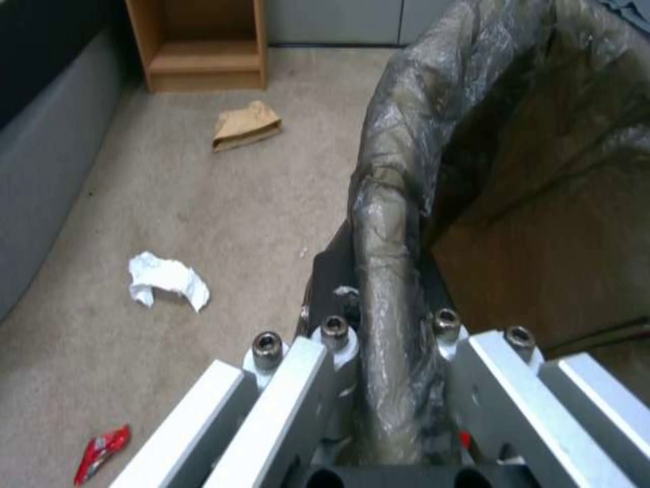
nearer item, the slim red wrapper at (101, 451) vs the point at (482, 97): The point at (482, 97)
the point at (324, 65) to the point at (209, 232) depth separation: 0.509m
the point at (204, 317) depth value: 0.620m
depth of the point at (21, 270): 0.620m
